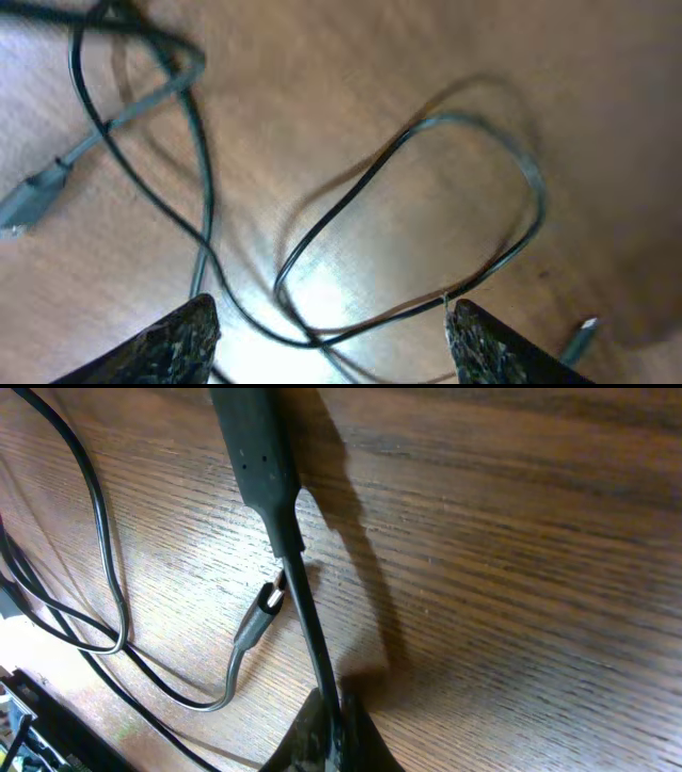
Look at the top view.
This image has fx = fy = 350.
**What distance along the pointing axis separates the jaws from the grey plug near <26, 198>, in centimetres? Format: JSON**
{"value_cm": 6.0}

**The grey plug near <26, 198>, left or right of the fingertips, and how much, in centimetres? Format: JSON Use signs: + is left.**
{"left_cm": 13.5}

